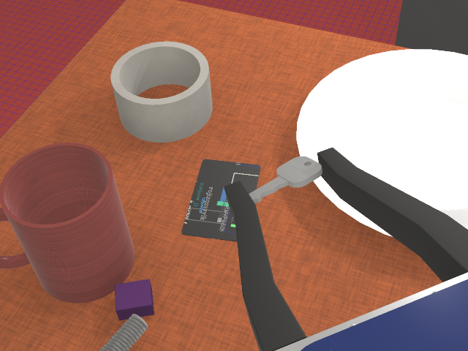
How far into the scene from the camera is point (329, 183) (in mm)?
338

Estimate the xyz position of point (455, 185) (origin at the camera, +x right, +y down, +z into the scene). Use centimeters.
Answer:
(18.9, 0.8, 55.0)

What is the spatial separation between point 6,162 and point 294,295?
298 mm

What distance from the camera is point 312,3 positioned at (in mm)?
2370

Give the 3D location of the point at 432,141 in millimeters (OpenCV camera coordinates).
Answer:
(181, -31, 586)

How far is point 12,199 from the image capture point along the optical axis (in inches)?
18.27

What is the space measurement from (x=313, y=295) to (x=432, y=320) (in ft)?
0.876

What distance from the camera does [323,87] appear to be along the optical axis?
61.7 centimetres

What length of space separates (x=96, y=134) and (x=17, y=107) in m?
1.562

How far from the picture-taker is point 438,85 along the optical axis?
629 mm

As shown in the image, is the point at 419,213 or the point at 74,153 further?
the point at 74,153

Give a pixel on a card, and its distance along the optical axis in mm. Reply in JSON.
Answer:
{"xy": [213, 200], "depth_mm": 555}

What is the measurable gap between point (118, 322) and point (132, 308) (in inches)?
0.76

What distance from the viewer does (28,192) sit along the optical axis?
48.4 centimetres

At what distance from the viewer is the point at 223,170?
1.896ft

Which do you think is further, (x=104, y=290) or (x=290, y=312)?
(x=104, y=290)

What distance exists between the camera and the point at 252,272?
0.897ft

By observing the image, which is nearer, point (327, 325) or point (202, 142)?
point (327, 325)
